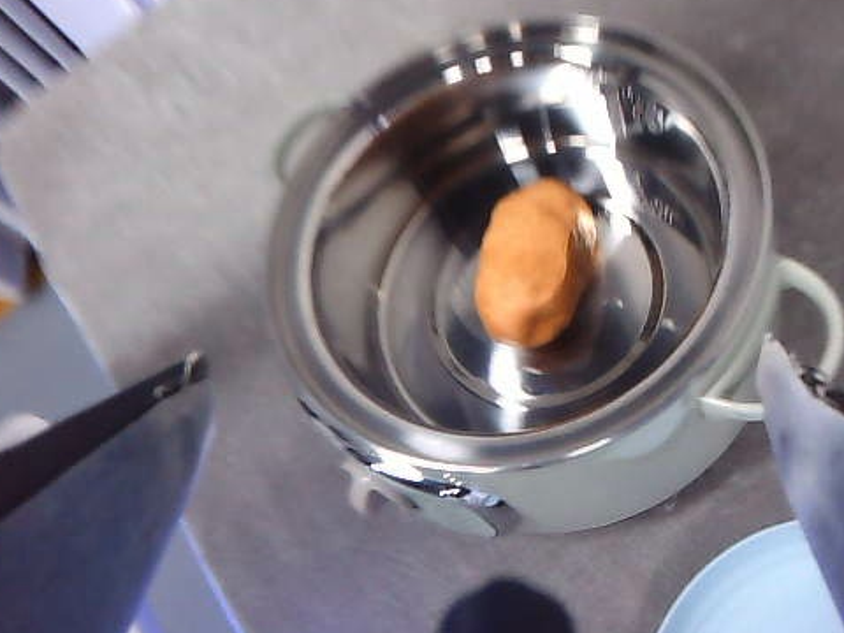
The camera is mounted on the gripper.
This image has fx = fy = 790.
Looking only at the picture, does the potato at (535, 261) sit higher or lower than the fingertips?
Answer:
higher
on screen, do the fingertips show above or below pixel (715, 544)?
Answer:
above
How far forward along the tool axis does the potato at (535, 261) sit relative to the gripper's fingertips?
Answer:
approximately 0.237 m
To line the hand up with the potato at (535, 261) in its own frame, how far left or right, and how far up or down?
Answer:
right 0.021 m, down 0.083 m
